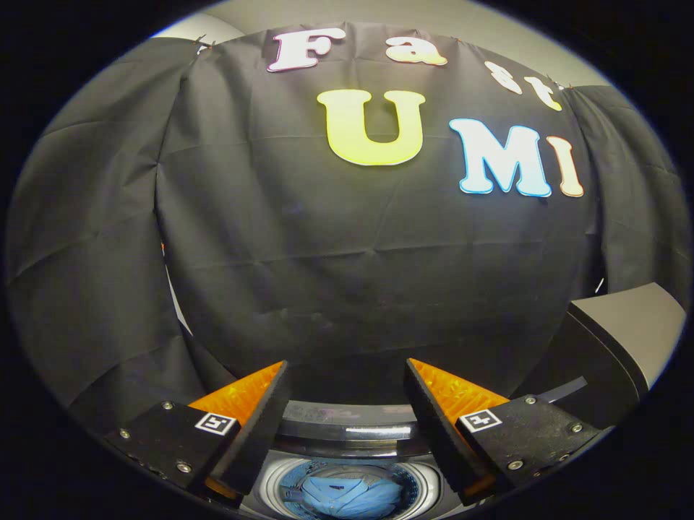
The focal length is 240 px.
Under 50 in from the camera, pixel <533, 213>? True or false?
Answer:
True
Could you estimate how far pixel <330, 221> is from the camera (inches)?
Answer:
24.9
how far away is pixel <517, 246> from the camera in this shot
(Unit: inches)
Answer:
25.4
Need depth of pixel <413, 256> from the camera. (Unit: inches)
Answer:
26.6
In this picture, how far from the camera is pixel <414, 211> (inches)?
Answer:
25.4
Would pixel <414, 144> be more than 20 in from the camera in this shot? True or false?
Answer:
True
